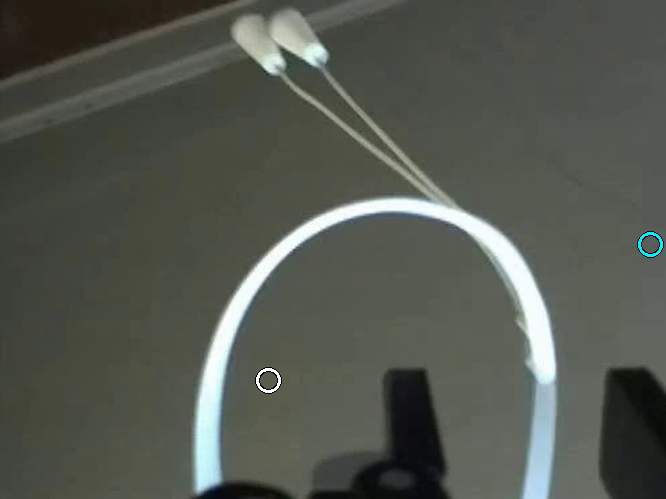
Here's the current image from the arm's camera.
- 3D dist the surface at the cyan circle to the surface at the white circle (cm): 20.8
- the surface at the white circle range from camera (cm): 49.3
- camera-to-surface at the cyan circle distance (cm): 50.2
